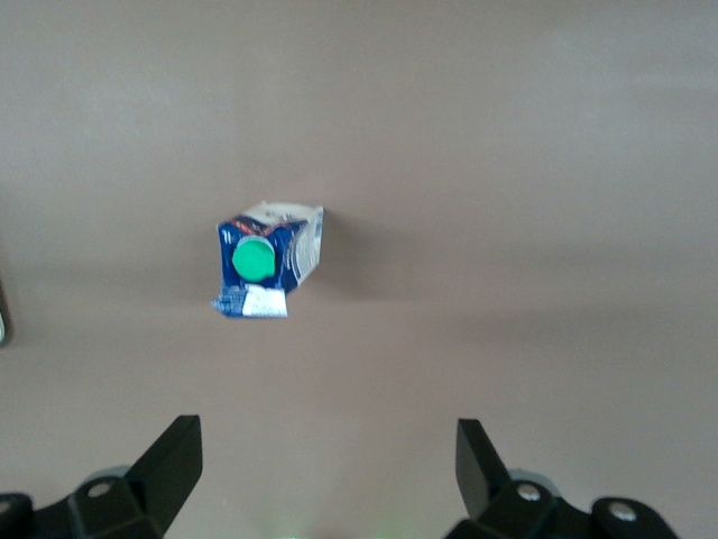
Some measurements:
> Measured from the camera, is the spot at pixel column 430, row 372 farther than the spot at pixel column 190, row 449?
Yep.
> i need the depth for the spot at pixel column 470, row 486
Around 5.2 inches.
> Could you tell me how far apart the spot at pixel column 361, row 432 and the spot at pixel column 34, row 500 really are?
Around 19.8 inches.
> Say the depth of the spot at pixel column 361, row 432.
Around 23.8 inches.
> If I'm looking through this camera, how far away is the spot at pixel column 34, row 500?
Around 25.3 inches.
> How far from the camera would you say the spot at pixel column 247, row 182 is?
Around 20.5 inches.
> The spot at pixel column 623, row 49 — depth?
Around 18.8 inches.
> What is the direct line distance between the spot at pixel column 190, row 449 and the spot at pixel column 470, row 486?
Around 3.6 inches.
